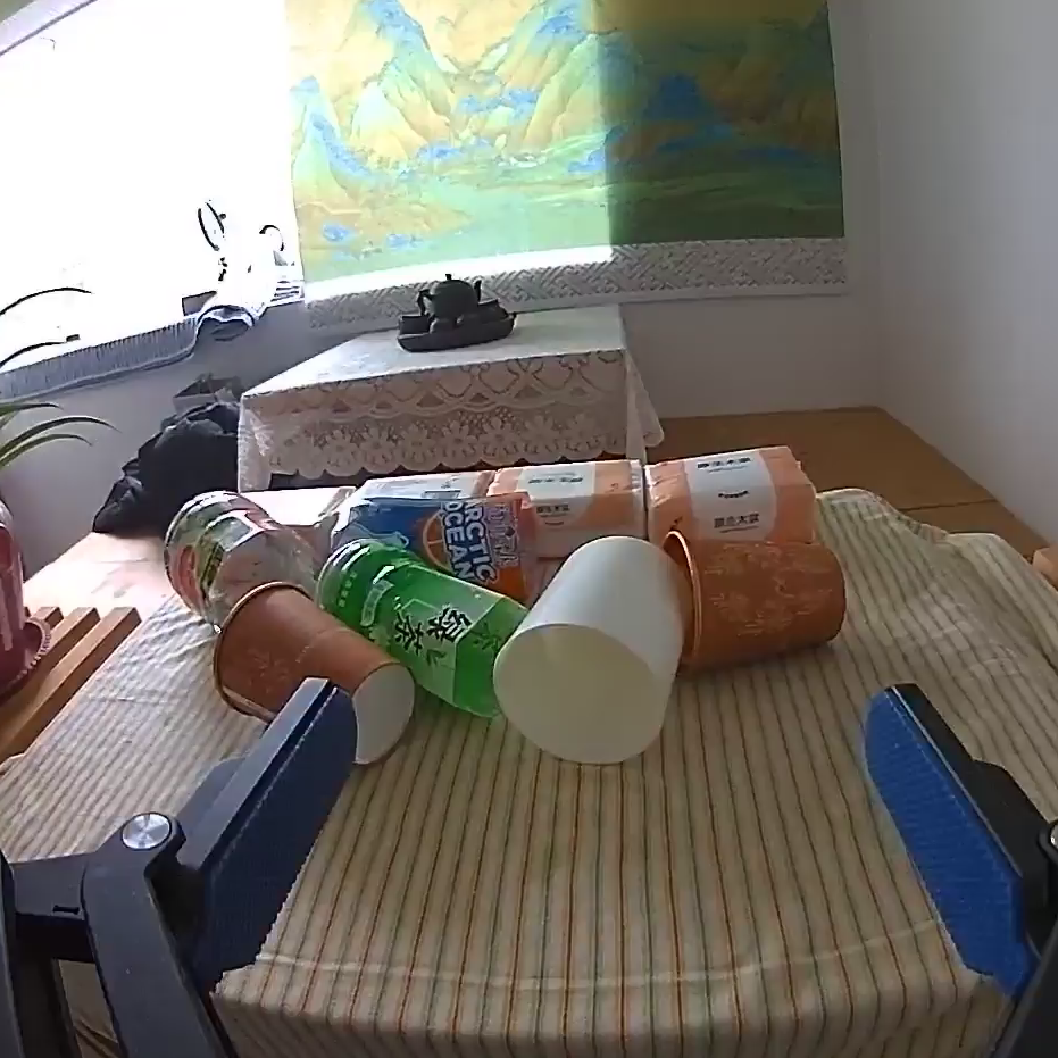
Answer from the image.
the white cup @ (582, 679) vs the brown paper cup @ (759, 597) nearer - The white cup.
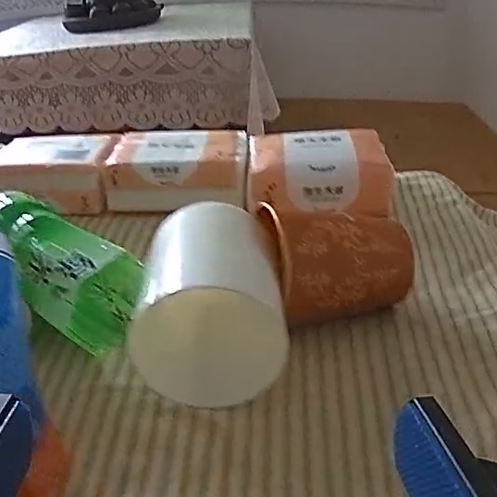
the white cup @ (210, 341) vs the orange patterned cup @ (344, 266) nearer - The white cup.
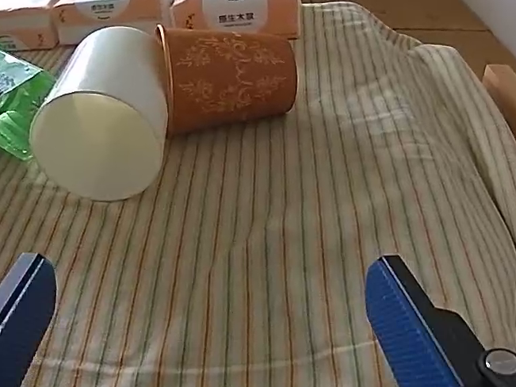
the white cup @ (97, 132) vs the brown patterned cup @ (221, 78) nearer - The white cup.
